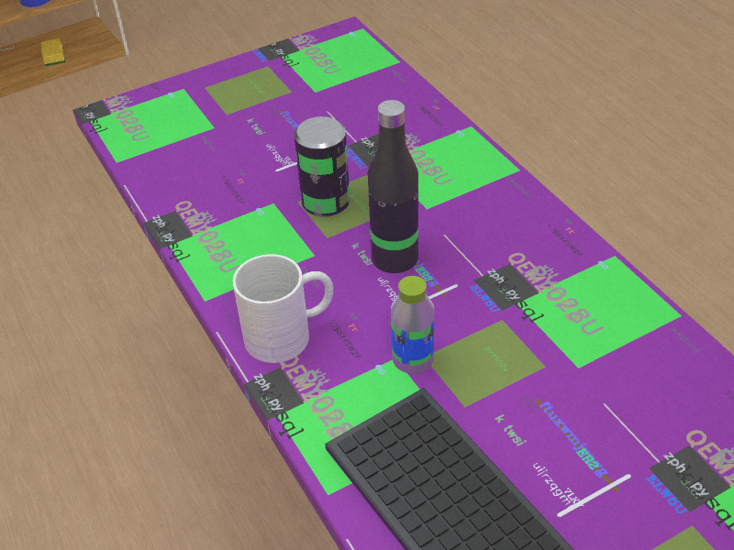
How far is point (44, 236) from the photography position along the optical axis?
2404 mm

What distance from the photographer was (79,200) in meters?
2.497

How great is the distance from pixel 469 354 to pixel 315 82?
0.600m

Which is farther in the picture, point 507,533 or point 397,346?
point 397,346

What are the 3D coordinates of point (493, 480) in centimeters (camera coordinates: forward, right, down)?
(100.8, 12.9, 21.0)

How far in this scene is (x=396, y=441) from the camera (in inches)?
41.12

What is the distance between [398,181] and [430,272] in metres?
0.151

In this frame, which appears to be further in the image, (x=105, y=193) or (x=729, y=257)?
(x=105, y=193)

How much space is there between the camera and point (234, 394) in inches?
80.23

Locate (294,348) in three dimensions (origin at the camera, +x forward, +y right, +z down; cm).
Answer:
(114.4, -8.3, 8.5)

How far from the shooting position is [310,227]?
1311 millimetres

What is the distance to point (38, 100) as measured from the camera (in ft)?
9.241

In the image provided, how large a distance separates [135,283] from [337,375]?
1.254 meters

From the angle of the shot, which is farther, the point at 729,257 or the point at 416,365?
the point at 729,257

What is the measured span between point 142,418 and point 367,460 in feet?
3.535

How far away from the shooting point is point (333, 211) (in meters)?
1.316

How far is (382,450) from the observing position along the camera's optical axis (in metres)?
1.038
